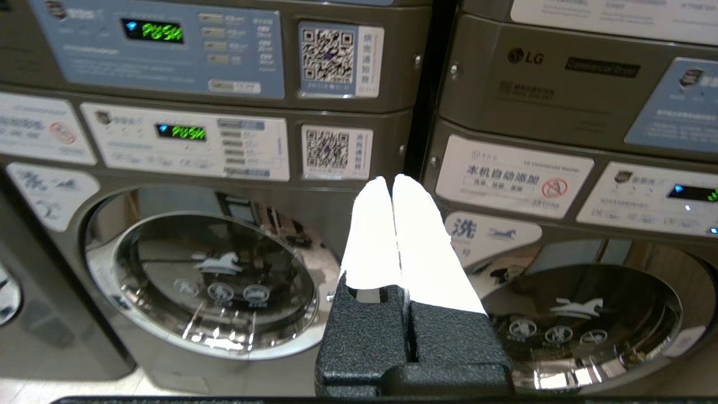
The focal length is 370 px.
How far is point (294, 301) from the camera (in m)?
0.794
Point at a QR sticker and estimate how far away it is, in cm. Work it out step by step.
Location: (335, 146)
Edges: (303, 151), (370, 154)
Apparent span = sqrt((370 - 303)^2 + (154 - 151)^2) = 67 px
Physical span ≈ 9.8 cm
Depth = focal length * physical span / apparent span = 370 * 9.8 / 67 = 54.1 cm
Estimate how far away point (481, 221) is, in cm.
57.4
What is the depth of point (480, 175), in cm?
52.0
